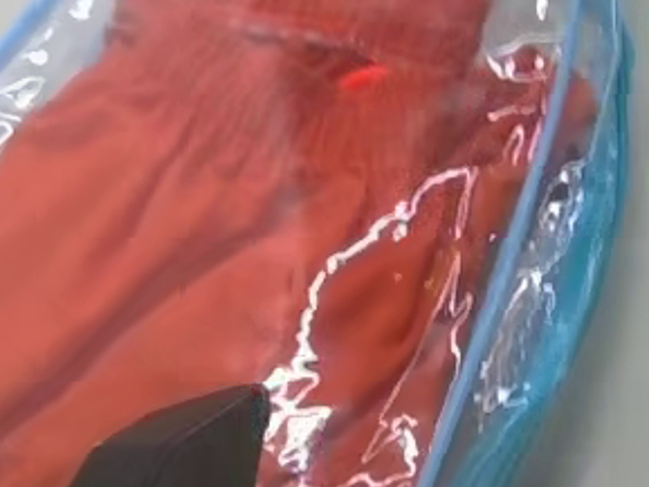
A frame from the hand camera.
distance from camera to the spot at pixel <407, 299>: 0.209 meters
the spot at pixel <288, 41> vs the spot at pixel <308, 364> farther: the spot at pixel <288, 41>
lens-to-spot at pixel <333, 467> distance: 0.190 meters
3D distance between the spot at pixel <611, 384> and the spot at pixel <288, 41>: 0.144 meters
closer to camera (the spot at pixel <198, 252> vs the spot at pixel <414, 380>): the spot at pixel <414, 380>
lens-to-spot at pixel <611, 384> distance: 0.205 meters
